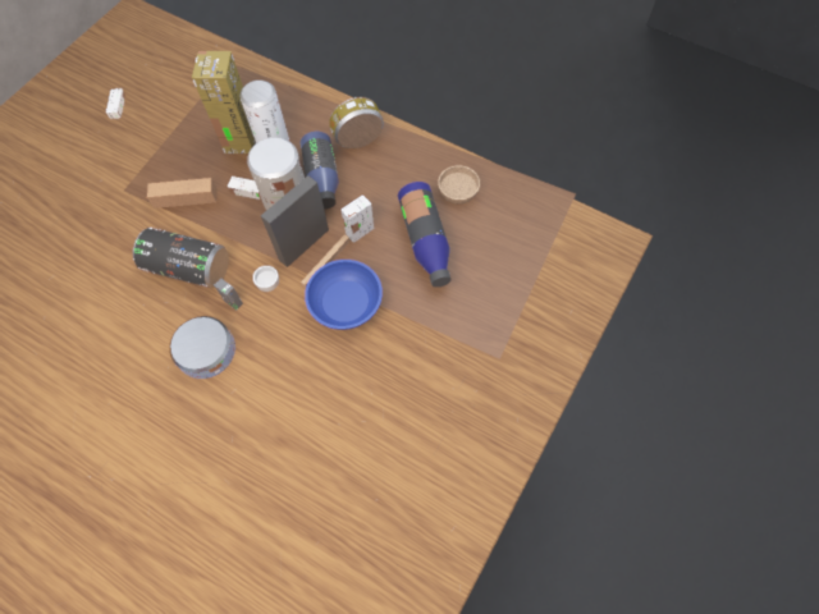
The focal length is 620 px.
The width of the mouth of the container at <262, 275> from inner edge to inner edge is 33 mm.
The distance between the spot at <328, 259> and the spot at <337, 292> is 55 mm.
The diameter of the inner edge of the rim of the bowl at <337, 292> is 104 mm.
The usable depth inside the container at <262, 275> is 12 mm.
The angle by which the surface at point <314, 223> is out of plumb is 0 degrees.
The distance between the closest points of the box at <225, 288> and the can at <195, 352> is 31 mm.
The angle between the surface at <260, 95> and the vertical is 89 degrees.
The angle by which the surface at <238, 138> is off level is 90 degrees.
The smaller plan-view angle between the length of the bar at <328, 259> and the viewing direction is 38 degrees.
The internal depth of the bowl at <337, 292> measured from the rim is 25 mm.
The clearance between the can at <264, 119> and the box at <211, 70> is 10 mm.
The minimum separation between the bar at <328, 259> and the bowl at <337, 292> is 10 mm.
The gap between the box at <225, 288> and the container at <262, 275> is 32 mm.
